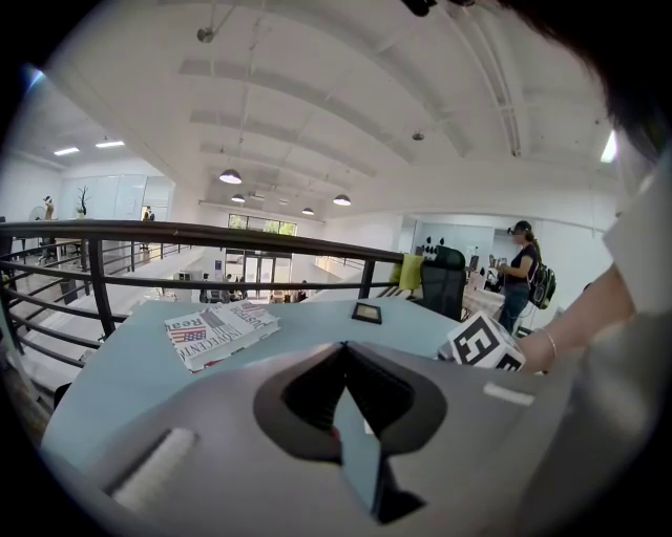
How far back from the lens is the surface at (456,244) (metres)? about 4.004 m
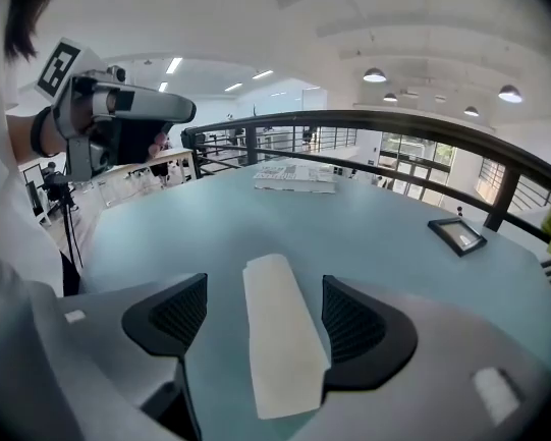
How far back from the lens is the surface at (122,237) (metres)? about 0.249 m
